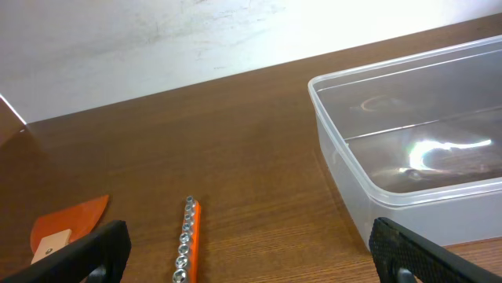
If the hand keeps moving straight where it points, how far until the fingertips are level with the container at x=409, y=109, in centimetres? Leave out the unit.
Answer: 24.0
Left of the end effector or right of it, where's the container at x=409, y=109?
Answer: right
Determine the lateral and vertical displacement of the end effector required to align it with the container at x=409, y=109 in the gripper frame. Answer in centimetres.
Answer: 20.2 right and 3.3 down
